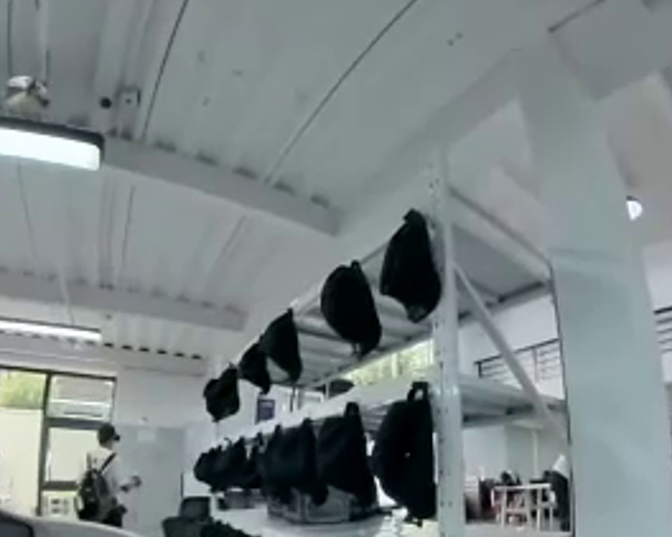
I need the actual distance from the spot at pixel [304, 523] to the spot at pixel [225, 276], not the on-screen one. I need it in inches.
94.2 in.
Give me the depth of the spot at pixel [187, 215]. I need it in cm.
268.7 cm.
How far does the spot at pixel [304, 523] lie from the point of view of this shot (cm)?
130.7 cm.
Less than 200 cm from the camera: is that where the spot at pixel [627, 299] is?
Yep.
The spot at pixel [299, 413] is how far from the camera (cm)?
119.6 cm.
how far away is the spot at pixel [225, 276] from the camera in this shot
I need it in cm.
337.2 cm.
